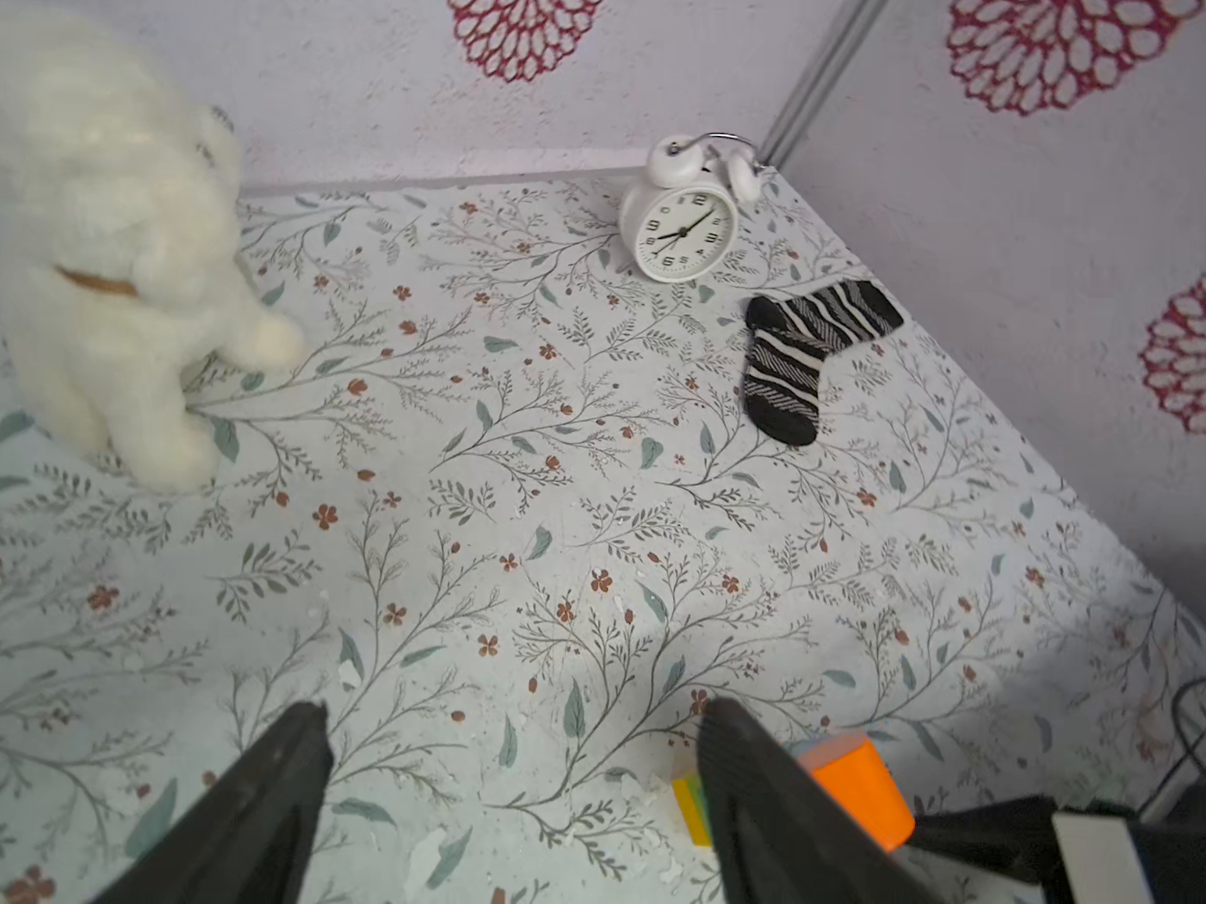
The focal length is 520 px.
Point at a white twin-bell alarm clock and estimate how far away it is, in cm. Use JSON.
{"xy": [681, 218], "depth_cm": 49.6}
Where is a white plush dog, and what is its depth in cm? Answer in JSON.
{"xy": [107, 166], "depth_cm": 21.7}
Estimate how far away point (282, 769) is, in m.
0.076
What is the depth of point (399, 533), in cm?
35.7
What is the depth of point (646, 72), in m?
0.608
